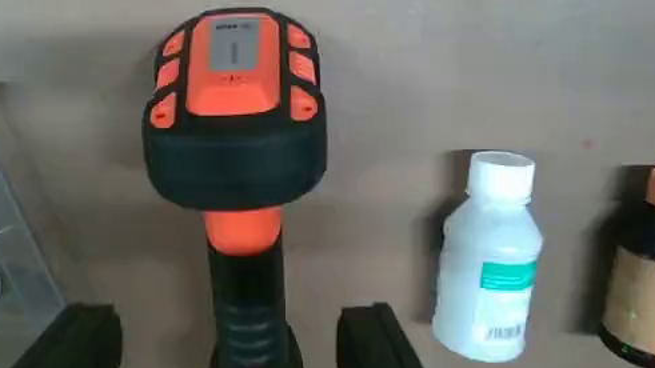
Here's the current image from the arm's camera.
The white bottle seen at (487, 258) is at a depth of 24.3 centimetres.
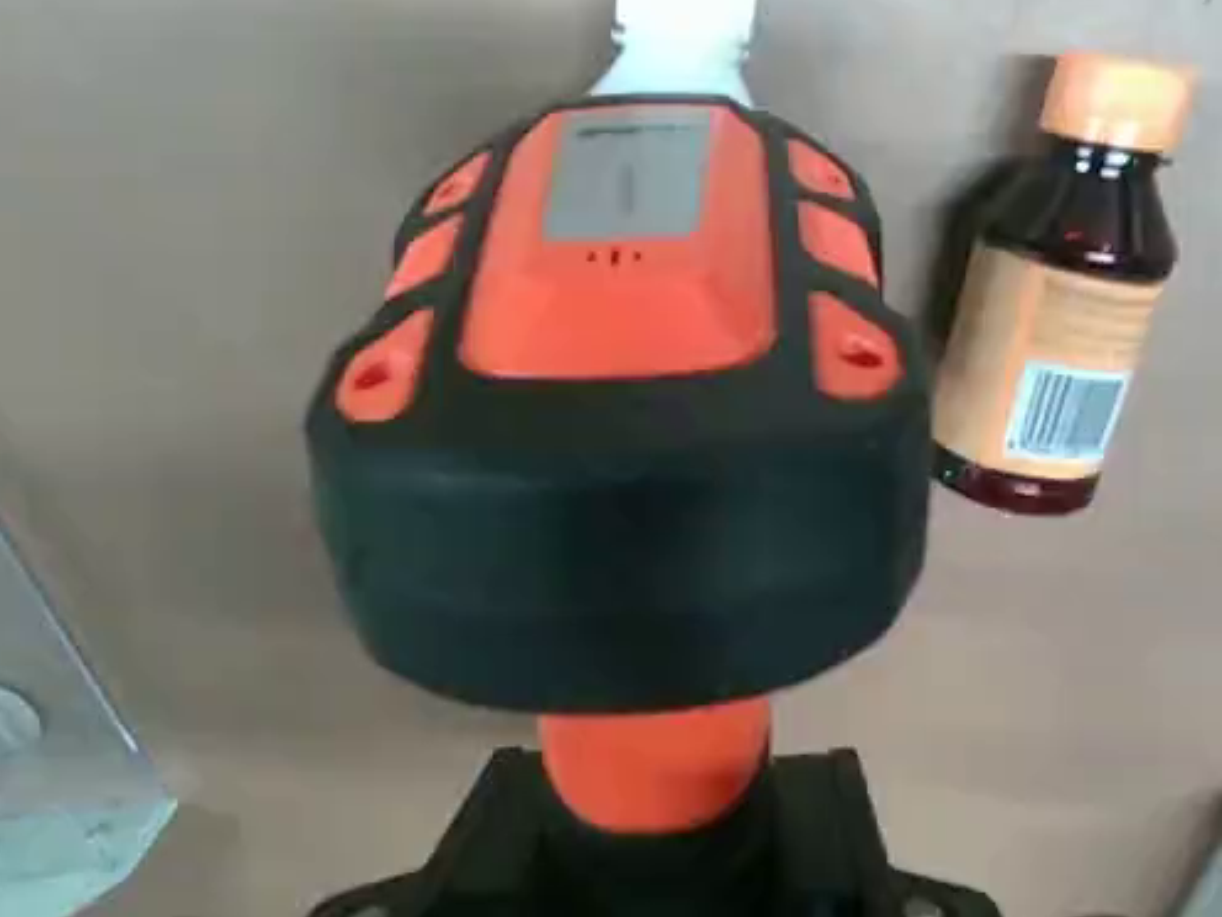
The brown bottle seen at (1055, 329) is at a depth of 20.6 centimetres.
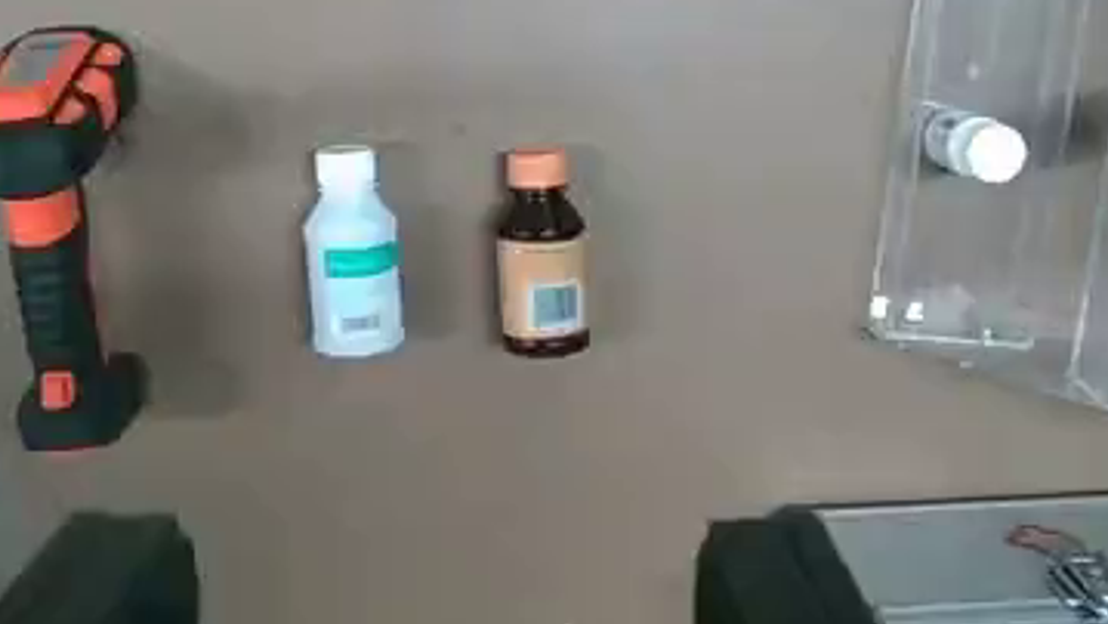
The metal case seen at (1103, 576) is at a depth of 55.1 centimetres.
